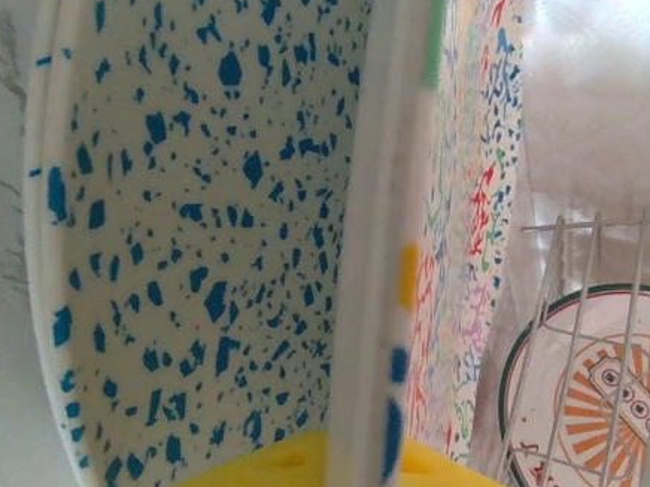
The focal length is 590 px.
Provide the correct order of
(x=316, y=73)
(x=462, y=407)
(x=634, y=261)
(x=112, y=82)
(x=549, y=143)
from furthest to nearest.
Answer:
(x=634, y=261) > (x=549, y=143) > (x=462, y=407) > (x=316, y=73) > (x=112, y=82)

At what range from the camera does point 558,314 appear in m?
0.375

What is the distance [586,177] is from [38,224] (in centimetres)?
38.2

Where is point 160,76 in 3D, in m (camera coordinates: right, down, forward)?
(-0.026, -0.026, 0.094)

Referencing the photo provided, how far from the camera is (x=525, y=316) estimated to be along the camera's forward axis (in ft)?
1.273

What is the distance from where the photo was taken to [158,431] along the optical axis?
10.3 cm

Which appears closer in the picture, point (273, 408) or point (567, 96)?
point (273, 408)

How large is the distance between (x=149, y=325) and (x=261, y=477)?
37 millimetres

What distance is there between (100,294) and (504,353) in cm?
33.0

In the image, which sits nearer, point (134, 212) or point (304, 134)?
point (134, 212)

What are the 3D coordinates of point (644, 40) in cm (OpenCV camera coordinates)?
(15.9, -10.1, 29.1)

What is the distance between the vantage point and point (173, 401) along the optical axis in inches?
4.18

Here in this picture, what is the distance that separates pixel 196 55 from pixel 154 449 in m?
0.068

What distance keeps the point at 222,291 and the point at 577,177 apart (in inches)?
13.51

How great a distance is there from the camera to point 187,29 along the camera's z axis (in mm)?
98

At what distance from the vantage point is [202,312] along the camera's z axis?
0.364ft

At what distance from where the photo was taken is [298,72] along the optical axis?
0.128 meters

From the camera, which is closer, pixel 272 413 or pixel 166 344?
pixel 166 344

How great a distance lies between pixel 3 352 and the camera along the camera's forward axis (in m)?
0.091

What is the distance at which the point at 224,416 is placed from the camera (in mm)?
121

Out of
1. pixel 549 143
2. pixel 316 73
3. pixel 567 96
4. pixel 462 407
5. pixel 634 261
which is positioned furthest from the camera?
pixel 634 261

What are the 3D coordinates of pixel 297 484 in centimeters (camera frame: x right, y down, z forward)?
(-0.3, 3.1, 7.2)

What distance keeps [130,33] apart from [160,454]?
0.071 metres
